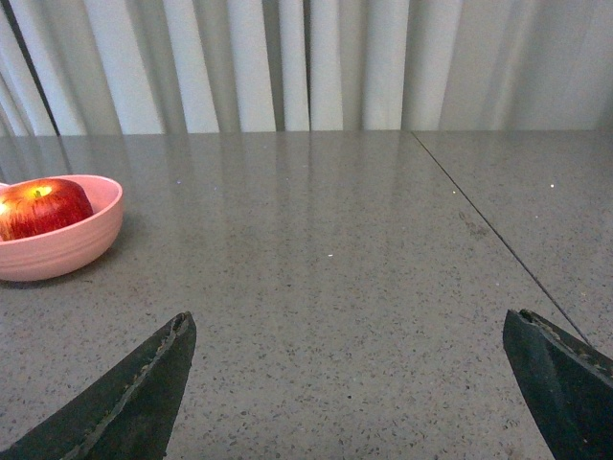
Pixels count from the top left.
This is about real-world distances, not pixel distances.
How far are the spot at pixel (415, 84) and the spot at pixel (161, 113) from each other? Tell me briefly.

About 47.8 centimetres, straight-line.

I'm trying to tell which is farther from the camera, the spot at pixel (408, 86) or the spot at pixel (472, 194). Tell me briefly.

the spot at pixel (408, 86)

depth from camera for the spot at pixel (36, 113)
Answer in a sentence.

I'd say 70.4 centimetres.

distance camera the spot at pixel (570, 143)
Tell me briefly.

Approximately 64.7 centimetres.

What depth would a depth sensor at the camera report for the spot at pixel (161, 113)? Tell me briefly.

Depth: 72.0 centimetres.

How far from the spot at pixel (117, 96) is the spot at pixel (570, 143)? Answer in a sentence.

The distance is about 80.5 centimetres.

